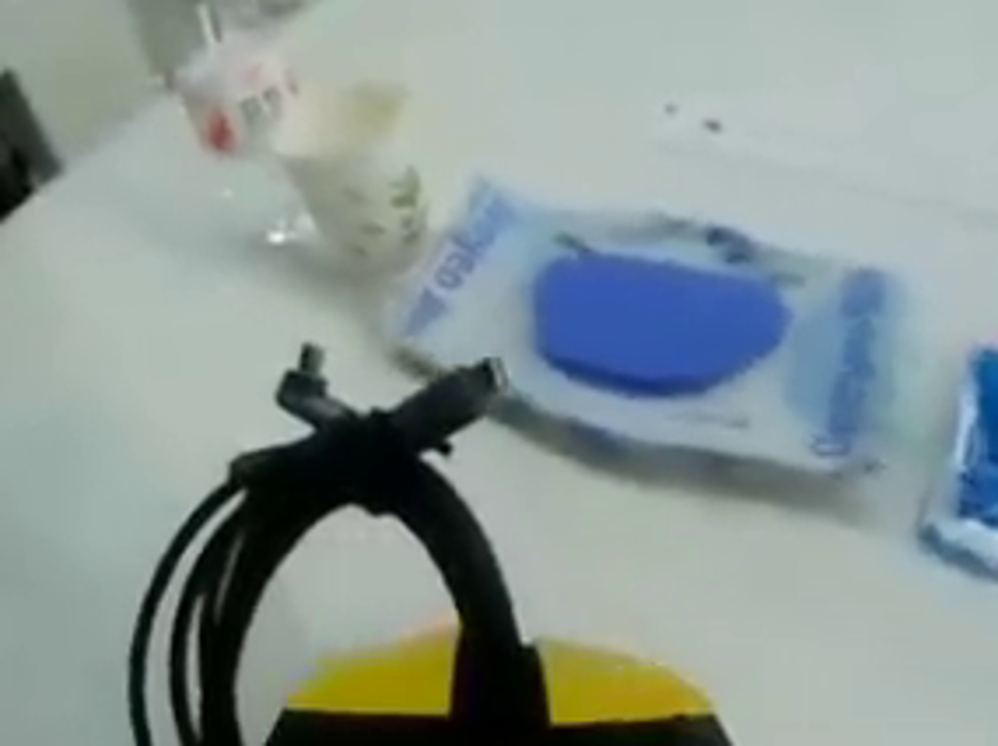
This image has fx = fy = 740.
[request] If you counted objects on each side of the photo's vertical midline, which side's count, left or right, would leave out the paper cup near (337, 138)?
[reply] right
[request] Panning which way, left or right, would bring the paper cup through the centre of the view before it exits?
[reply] left
